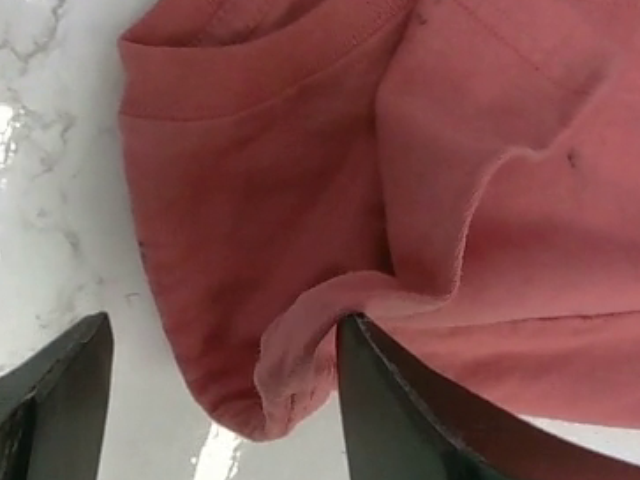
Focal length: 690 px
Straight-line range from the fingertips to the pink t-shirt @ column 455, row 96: 10 centimetres.
